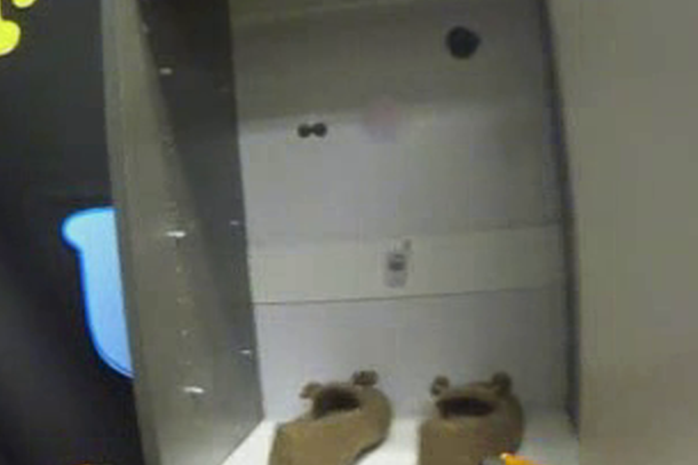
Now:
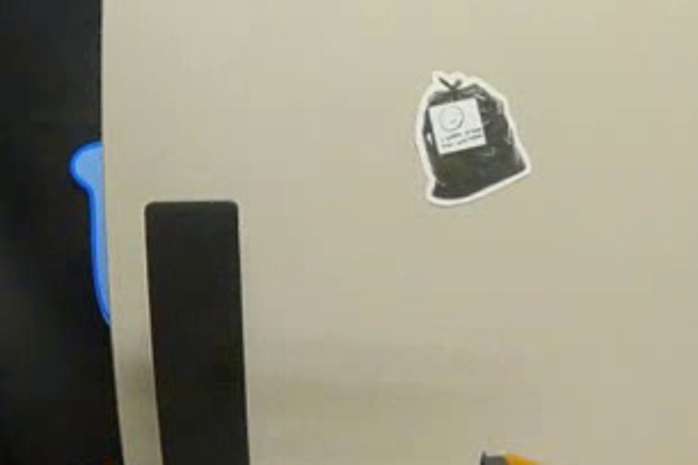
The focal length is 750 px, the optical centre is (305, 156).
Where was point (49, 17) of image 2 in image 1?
[36, 102]
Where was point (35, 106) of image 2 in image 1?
[32, 181]
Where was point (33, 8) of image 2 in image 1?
[20, 94]
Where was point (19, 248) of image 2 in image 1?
[22, 298]
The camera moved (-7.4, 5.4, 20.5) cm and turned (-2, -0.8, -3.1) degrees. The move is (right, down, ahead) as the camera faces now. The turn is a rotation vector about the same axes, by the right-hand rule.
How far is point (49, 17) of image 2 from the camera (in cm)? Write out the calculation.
In image 1: (36, 102)
Lens distortion: too large to triangulate
Depth ≈ 82.5 cm
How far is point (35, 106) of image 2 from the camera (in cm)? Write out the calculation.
In image 1: (32, 181)
Lens distortion: too large to triangulate
Depth ≈ 82.1 cm
